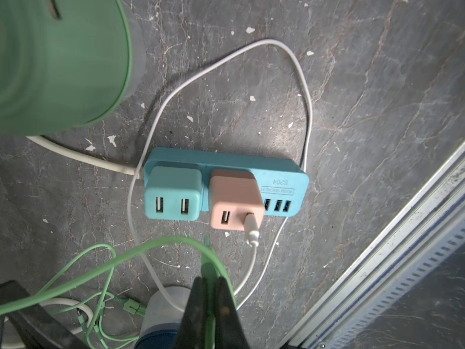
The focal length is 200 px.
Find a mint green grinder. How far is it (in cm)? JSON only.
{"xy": [44, 62], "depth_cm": 6.8}
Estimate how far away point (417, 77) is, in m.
0.184
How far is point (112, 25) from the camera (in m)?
0.085
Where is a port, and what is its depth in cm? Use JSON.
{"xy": [184, 200], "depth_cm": 14.1}
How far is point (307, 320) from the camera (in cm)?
34.5
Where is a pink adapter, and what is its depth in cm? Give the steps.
Pixel: (234, 194)
Endpoints: (237, 170), (237, 230)
Span in pixels = 230 − 170 = 60 px
Physical span ≈ 4.7 cm
Distance = focal length × physical span ÷ span in pixels = 200 × 4.7 ÷ 60 = 15.7 cm
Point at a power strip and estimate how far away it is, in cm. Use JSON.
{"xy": [178, 170], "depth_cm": 15.5}
